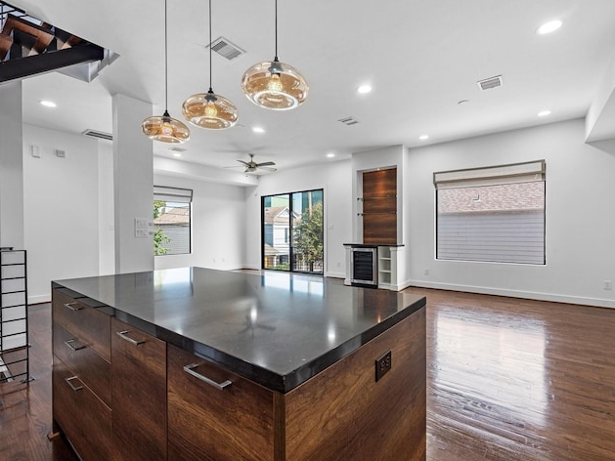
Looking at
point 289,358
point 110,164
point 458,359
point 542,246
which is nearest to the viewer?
point 289,358

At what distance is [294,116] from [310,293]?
3810 millimetres

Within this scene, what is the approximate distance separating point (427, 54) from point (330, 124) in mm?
2181

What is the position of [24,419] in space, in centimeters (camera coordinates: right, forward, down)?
(-189, 202, 126)

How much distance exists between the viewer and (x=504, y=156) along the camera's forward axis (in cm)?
538

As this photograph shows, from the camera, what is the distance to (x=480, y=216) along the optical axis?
573 centimetres

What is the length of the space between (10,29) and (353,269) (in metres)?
6.04

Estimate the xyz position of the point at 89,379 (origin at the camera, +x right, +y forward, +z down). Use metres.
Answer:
(-1.04, 1.43, 0.71)

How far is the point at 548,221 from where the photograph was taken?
504 cm

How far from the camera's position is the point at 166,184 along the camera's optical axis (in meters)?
7.65

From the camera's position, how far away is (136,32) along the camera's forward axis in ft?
8.69

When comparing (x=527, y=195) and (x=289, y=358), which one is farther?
(x=527, y=195)

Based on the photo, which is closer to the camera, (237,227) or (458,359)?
(458,359)

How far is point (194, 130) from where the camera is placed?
5.35 meters

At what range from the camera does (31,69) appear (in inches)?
107

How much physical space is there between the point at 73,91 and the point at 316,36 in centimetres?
314

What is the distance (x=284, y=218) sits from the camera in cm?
895

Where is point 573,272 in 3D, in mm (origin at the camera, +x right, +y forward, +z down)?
(4272, 4811, 681)

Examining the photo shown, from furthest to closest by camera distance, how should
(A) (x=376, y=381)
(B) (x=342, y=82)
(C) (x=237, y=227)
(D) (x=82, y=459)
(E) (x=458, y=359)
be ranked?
(C) (x=237, y=227), (B) (x=342, y=82), (E) (x=458, y=359), (D) (x=82, y=459), (A) (x=376, y=381)

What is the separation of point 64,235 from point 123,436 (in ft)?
18.0

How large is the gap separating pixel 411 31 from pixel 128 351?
10.3 ft

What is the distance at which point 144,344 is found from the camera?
3.49 ft
